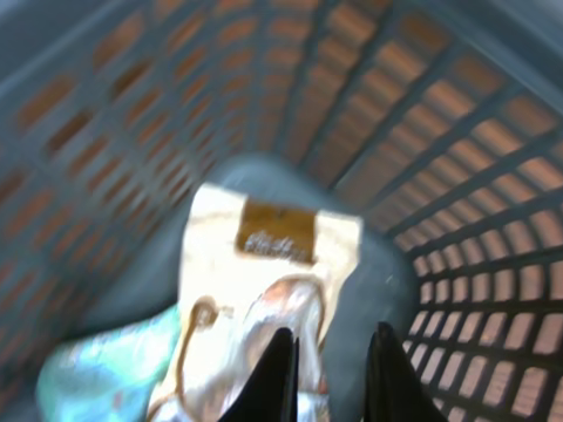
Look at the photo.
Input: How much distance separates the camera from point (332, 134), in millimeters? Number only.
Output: 290
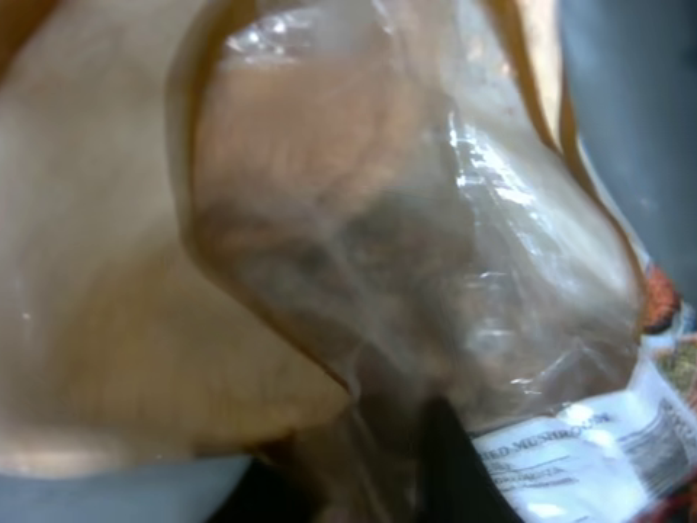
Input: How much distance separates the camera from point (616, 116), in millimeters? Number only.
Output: 102
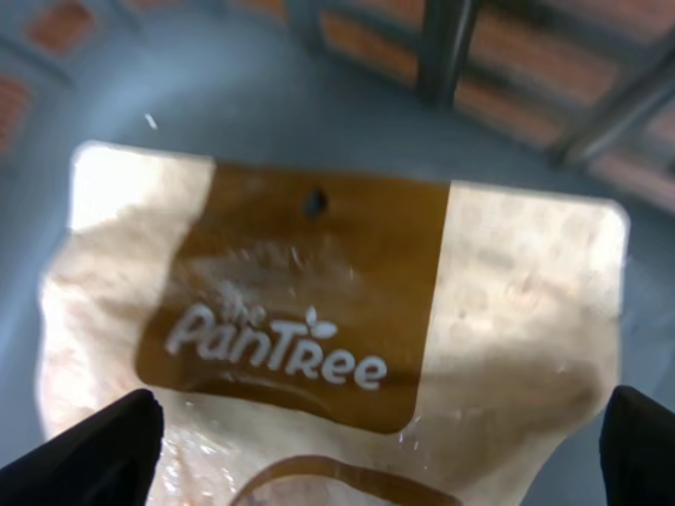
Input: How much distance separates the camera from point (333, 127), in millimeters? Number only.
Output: 130
